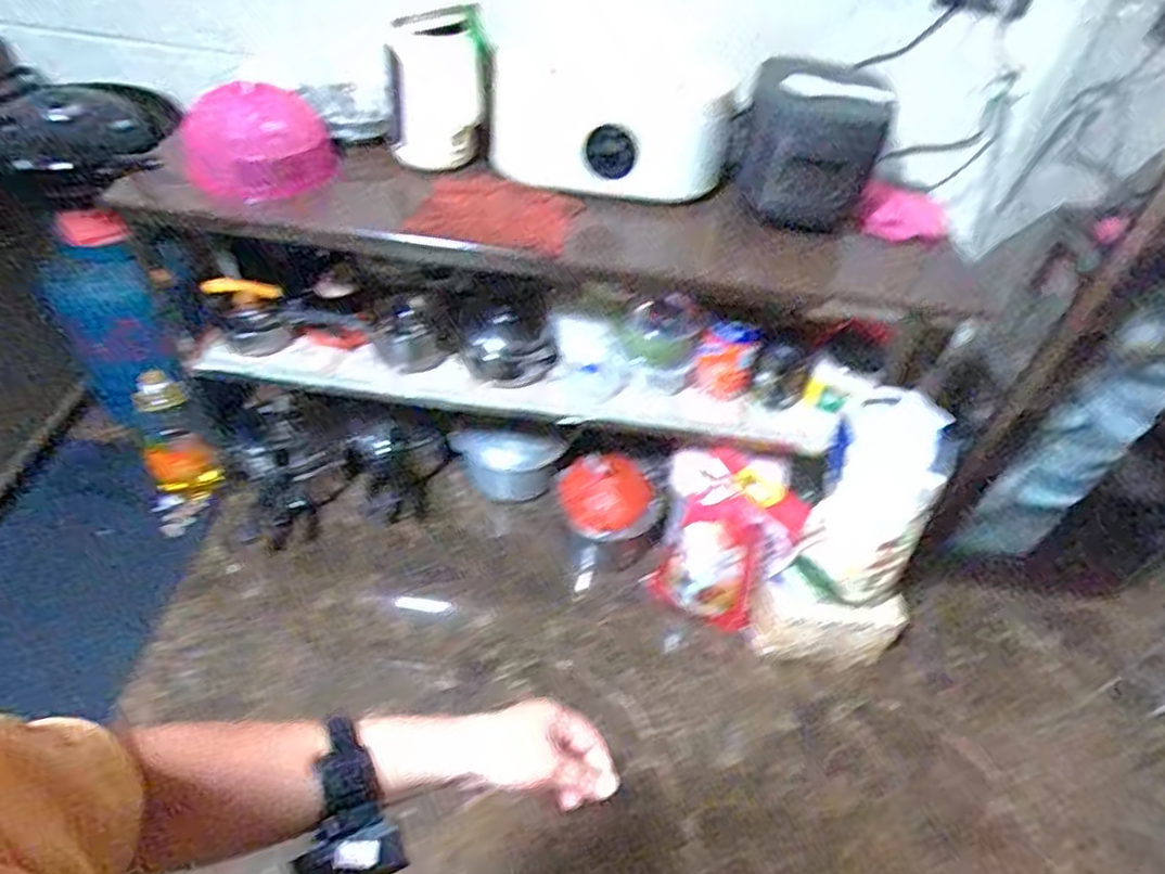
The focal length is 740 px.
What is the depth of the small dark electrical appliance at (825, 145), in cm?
130.4
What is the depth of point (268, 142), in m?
1.167
